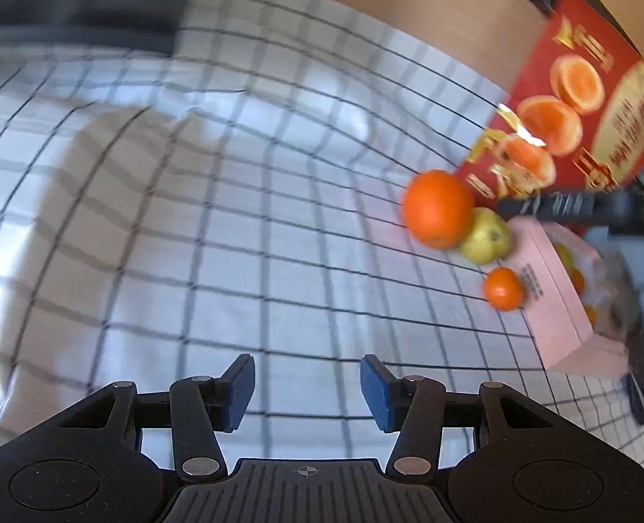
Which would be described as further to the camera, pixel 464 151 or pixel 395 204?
pixel 464 151

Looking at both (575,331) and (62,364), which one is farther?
(575,331)

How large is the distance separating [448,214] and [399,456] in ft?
0.909

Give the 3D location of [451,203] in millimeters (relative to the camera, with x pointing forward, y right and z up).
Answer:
(311, 119, 53)

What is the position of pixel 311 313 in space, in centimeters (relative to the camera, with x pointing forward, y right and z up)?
(23.9, -0.7, -3.5)

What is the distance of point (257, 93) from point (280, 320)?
0.241 meters

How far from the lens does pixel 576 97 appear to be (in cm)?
32.7

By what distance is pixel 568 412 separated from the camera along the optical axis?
27.8 cm

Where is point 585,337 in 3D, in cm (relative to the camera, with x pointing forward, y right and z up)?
(27.0, 25.3, -6.9)

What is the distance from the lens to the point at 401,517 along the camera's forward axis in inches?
1.80

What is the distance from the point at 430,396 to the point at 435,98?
17.32 inches

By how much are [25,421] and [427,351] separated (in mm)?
263

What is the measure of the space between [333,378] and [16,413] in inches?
7.13

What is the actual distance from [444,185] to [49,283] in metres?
0.321

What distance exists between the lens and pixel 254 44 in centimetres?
31.8

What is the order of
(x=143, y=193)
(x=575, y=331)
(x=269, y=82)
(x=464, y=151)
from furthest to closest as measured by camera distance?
(x=464, y=151), (x=269, y=82), (x=575, y=331), (x=143, y=193)

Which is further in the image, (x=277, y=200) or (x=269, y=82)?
(x=269, y=82)

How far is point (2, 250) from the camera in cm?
14.2

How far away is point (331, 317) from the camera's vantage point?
244 mm

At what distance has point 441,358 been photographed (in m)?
0.259

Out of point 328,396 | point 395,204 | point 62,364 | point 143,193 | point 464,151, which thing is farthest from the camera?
point 464,151

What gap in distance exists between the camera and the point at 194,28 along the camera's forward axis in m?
0.294

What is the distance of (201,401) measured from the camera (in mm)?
83
